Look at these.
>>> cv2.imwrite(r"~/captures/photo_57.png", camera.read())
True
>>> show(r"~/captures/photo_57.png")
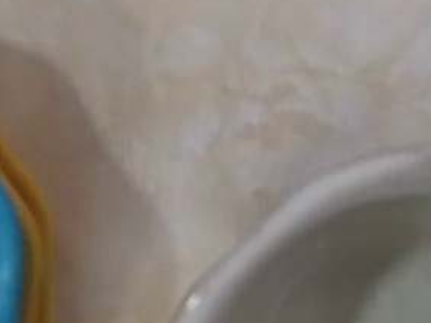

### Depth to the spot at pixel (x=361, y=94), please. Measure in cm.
20.6 cm

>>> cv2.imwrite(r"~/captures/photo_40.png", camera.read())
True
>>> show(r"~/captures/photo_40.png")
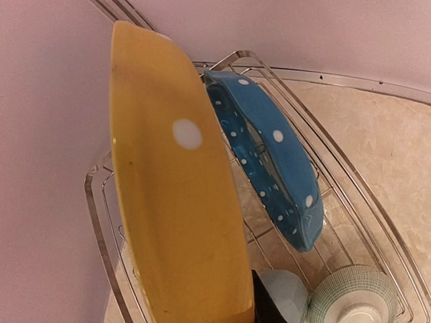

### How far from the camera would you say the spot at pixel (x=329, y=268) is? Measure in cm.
26.1 cm

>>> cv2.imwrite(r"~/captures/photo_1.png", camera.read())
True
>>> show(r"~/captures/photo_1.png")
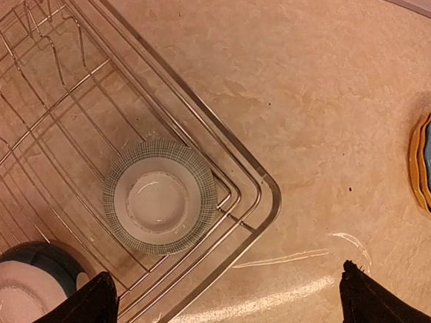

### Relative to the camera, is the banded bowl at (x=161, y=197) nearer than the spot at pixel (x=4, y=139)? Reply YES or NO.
YES

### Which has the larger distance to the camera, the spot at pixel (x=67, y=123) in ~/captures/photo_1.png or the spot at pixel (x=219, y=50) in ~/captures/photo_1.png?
The spot at pixel (x=219, y=50) in ~/captures/photo_1.png

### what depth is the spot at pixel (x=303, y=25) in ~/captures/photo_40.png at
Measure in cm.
27.2 cm

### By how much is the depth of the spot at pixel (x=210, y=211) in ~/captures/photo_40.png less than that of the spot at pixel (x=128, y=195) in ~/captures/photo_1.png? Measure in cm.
12.1 cm

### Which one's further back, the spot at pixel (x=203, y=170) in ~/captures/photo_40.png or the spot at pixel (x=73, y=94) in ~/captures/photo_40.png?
The spot at pixel (x=73, y=94) in ~/captures/photo_40.png

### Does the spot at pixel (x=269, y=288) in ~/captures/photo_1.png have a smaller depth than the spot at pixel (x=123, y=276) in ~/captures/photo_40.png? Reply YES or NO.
YES

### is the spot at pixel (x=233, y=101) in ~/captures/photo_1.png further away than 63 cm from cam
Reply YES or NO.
NO

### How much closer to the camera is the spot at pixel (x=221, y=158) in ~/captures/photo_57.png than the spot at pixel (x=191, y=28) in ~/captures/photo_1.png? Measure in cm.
9.4 cm

